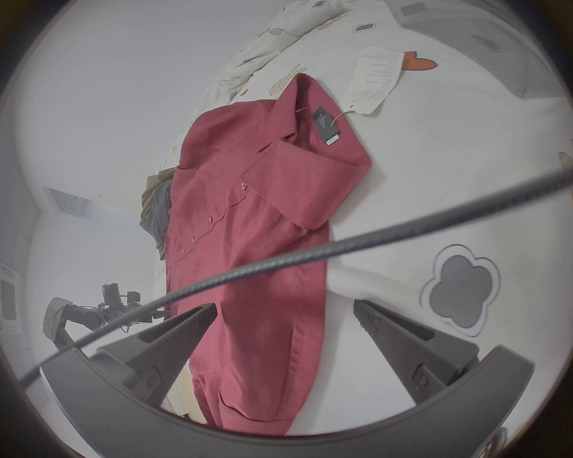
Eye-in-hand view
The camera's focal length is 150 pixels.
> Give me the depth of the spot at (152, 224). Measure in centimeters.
55.8 centimeters.
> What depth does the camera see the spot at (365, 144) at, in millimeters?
97 millimeters.
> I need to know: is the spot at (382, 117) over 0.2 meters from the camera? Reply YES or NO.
NO.
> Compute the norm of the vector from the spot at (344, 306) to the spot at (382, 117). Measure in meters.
0.138 meters.
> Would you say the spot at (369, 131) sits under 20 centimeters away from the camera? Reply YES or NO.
YES.
